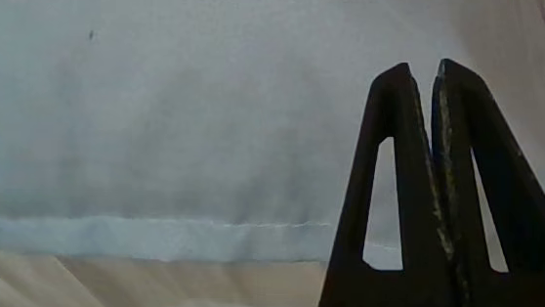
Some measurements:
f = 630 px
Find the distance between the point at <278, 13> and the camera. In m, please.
0.188

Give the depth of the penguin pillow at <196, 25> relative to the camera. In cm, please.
19.8

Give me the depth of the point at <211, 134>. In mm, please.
204

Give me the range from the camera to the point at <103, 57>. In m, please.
0.211

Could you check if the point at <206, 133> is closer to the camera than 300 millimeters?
Yep.

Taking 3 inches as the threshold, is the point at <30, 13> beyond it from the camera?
Yep.

